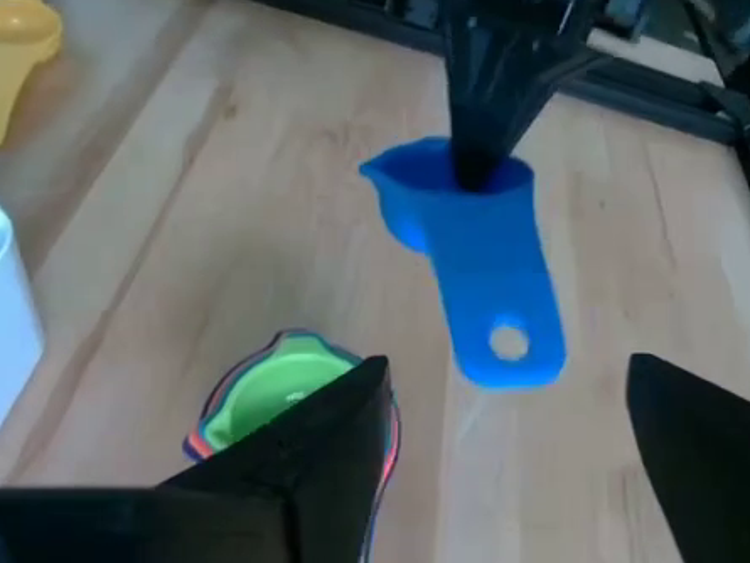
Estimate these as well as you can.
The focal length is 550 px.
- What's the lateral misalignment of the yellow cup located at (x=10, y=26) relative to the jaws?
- left by 12.1in
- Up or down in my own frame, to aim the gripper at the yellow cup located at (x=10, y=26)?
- up
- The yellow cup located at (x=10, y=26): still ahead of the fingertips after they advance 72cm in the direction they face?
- nope
